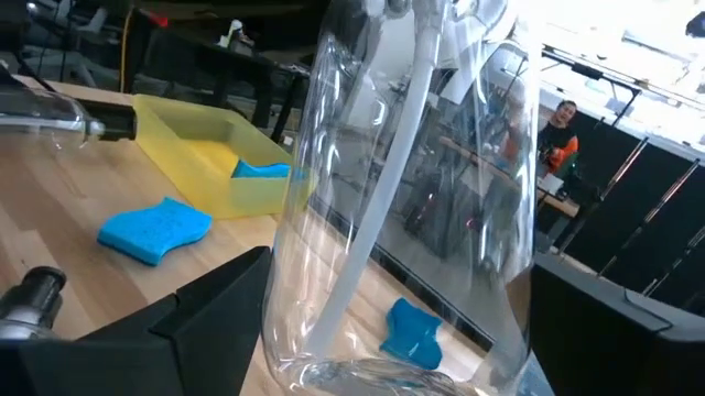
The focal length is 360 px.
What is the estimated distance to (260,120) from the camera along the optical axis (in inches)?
131.38

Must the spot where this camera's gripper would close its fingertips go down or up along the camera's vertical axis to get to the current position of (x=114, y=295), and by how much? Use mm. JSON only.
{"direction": "down", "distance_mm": 65}

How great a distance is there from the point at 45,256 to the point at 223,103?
3273mm

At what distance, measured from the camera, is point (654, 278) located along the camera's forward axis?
3920mm

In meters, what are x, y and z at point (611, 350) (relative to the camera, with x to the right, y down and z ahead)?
(0.048, 0.029, 0.067)

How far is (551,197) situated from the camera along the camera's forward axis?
2.702 meters

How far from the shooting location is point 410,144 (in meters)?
0.102

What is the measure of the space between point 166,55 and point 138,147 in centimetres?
273.9

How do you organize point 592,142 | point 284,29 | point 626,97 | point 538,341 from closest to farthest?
point 538,341
point 284,29
point 626,97
point 592,142

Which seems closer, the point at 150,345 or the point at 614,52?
the point at 150,345

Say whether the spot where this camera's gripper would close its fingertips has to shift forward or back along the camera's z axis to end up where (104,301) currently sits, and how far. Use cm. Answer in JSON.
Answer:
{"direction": "forward", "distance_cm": 18.1}

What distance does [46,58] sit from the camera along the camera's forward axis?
266.8 cm

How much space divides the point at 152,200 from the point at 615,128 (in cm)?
460.9

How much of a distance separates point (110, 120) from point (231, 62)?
283.6cm

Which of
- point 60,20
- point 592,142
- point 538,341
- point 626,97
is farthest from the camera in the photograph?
point 592,142

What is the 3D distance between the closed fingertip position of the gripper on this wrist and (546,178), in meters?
3.037

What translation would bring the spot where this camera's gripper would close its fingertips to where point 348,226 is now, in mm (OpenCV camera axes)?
(-14, -10, -6)

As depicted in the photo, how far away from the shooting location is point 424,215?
10.2cm

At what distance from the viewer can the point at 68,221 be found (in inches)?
13.74

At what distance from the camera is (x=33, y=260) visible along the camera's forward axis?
0.295 metres

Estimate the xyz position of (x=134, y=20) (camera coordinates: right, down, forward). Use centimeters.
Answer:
(-137.9, -108.9, 216.6)

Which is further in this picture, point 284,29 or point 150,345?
point 284,29

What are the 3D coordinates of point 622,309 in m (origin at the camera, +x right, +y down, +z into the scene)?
(0.049, 0.021, 0.066)

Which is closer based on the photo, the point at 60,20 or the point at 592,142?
the point at 60,20

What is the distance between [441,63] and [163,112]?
613 millimetres

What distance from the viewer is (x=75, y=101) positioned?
440 mm

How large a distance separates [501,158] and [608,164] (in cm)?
474.7
